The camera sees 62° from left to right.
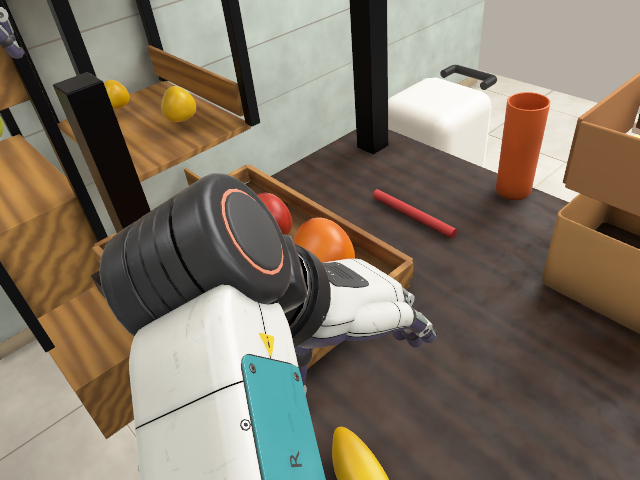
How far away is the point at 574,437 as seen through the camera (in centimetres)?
55.5

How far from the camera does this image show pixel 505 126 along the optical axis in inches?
31.77

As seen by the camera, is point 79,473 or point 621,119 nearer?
point 621,119

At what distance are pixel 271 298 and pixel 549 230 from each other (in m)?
0.664

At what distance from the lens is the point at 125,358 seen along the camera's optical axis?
1095 millimetres

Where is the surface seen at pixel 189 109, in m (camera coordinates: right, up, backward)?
(-0.338, 0.338, -1.387)

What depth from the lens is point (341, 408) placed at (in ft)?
1.986

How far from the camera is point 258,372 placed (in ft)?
0.714

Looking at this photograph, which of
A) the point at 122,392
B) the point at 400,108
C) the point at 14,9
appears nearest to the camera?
the point at 122,392

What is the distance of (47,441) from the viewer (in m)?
1.520

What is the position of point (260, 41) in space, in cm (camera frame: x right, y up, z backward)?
(-21.4, 71.4, -192.5)

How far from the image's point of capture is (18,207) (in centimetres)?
86.5

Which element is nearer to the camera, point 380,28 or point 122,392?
point 380,28

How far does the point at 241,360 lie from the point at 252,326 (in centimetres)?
2.1

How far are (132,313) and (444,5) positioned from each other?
8.692ft

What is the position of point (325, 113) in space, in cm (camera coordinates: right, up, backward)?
(2.4, 54.6, -230.9)

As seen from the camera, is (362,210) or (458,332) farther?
(362,210)

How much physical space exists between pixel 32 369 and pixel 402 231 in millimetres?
1447

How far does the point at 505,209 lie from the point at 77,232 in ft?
2.317

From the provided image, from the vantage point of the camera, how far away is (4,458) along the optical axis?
1.491m

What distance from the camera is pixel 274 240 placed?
268 millimetres

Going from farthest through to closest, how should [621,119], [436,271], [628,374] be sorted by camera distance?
[436,271] → [621,119] → [628,374]

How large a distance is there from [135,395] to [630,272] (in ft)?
1.911
